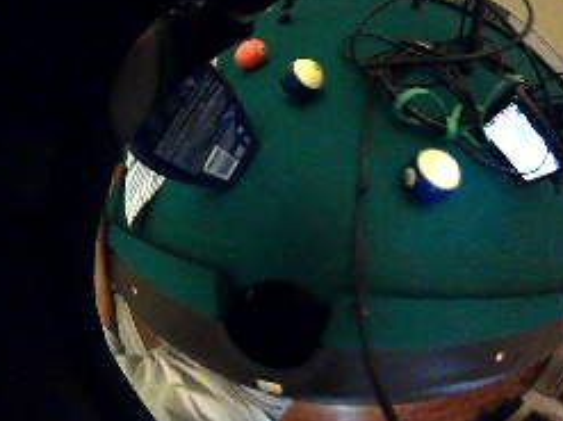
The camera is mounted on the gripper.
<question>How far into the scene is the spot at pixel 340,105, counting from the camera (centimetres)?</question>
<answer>about 21.4 centimetres</answer>
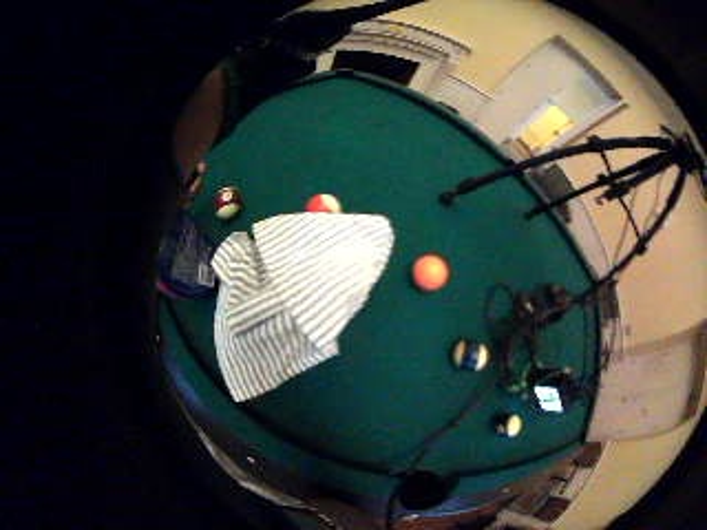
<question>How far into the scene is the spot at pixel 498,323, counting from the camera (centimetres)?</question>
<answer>about 32.7 centimetres</answer>
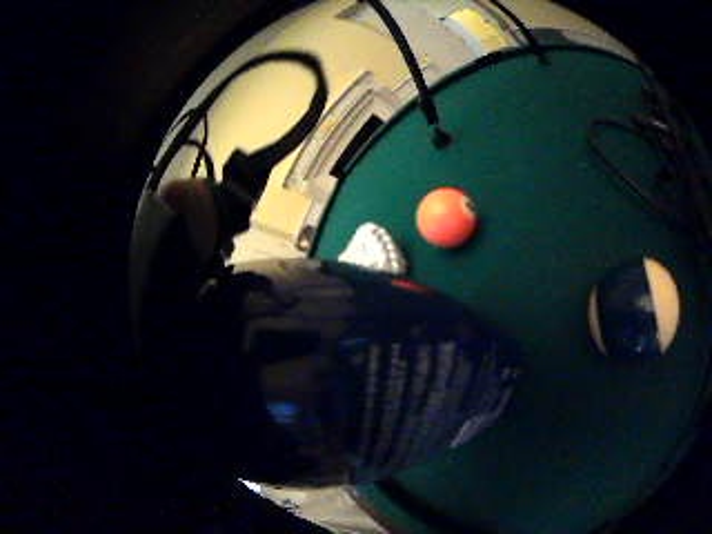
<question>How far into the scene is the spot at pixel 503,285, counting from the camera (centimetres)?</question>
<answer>about 12.4 centimetres</answer>
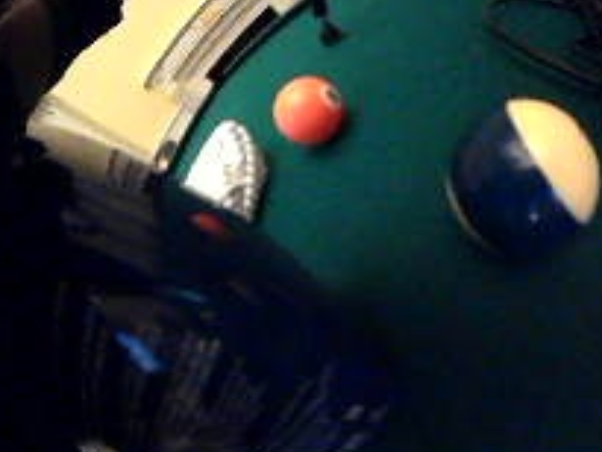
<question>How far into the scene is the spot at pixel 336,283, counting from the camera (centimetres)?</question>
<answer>about 13.8 centimetres</answer>
